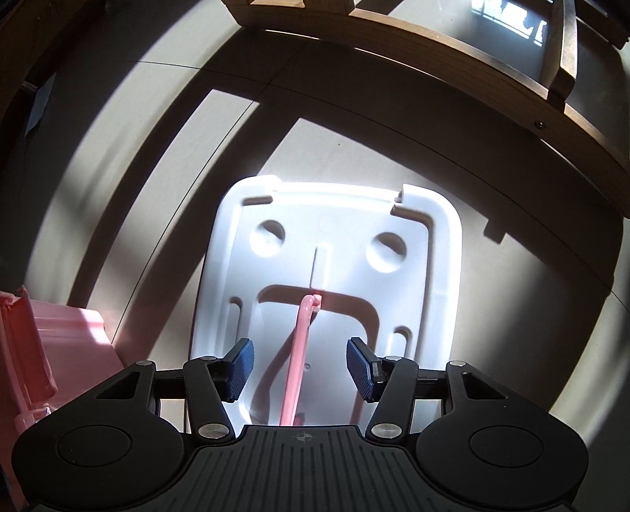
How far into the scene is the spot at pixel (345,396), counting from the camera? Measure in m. 0.195
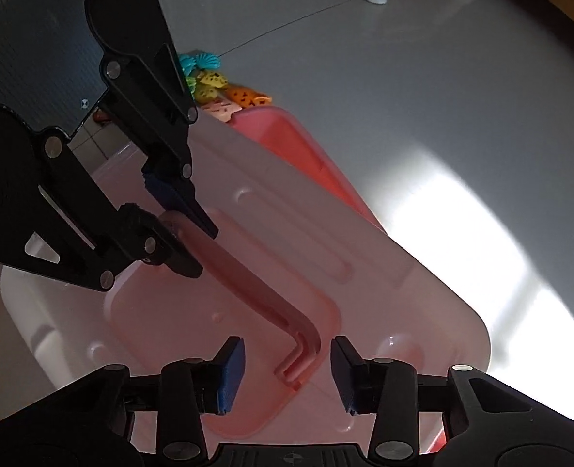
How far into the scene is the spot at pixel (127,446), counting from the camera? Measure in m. 0.052
